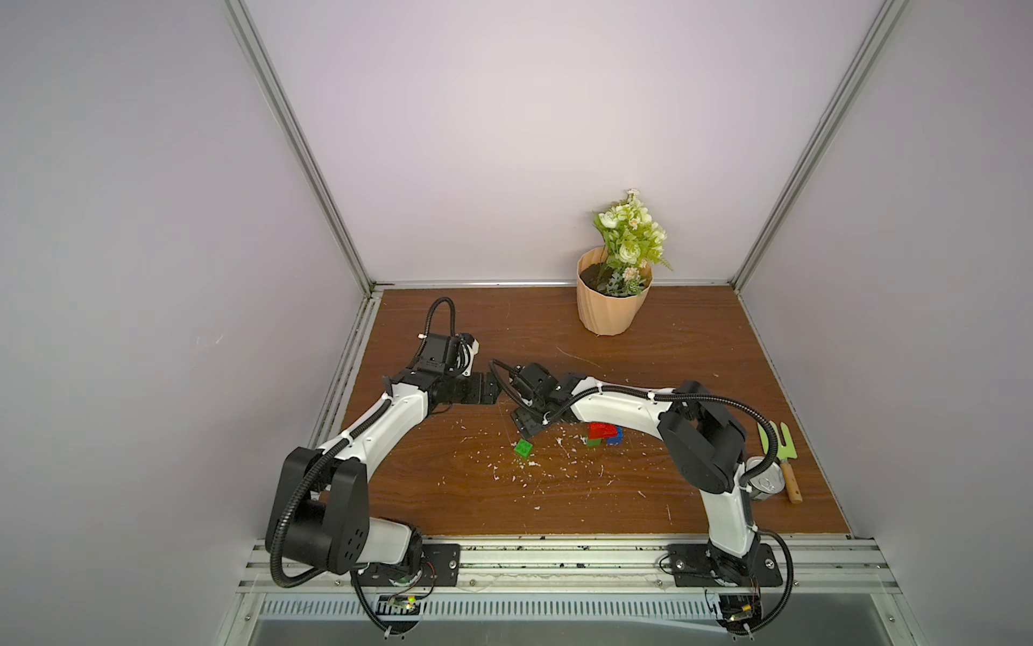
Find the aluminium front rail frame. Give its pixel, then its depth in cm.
(489, 568), 76.1 cm
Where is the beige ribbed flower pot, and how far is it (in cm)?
(602, 314), 100.3 cm
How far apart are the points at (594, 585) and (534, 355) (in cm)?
53.7
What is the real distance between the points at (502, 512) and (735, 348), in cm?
75.4
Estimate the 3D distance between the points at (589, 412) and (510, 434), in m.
0.349
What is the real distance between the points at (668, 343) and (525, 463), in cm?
51.9
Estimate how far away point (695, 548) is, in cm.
76.3
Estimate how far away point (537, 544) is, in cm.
78.1
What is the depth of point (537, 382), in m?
0.736
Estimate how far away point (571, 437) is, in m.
0.915
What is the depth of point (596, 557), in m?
0.764
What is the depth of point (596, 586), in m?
0.738
